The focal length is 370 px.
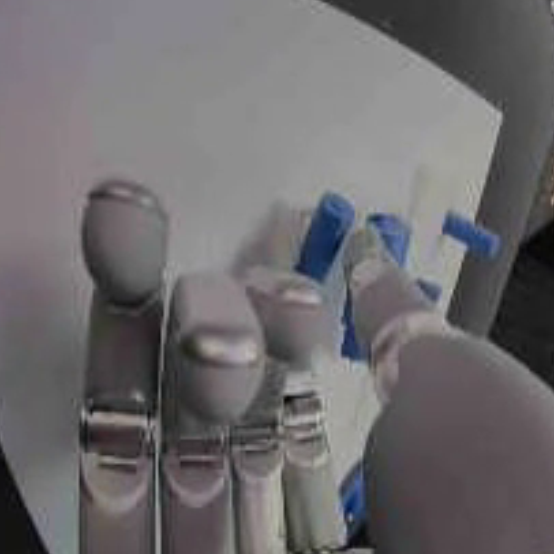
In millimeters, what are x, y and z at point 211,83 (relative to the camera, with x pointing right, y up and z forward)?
(-21, 48, 108)

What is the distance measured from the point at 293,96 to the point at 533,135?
448 mm

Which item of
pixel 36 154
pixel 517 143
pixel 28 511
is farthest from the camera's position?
pixel 517 143

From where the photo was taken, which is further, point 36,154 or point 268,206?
point 268,206

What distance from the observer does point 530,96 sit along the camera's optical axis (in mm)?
348

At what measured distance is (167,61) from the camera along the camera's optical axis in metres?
0.097

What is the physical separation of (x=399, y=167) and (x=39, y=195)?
17.0 centimetres

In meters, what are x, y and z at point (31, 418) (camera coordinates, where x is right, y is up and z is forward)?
(-0.077, -0.031, 0.097)

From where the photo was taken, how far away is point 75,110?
0.277 ft

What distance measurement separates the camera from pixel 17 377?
0.300ft

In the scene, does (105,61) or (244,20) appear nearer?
(105,61)

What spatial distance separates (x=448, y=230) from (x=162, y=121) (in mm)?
209

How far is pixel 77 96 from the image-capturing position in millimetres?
84

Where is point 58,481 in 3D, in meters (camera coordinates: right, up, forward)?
(-0.078, -0.053, 0.109)

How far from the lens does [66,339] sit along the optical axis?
0.330ft

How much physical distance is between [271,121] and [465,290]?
354mm

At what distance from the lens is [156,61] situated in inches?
3.74

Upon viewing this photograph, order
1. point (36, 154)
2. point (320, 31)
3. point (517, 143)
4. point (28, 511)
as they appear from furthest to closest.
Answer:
point (517, 143) → point (320, 31) → point (28, 511) → point (36, 154)

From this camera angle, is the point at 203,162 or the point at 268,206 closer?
the point at 203,162

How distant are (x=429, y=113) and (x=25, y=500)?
0.793ft

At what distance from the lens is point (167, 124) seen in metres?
0.104

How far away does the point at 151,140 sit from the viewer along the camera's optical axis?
102mm

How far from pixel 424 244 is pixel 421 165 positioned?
0.053m
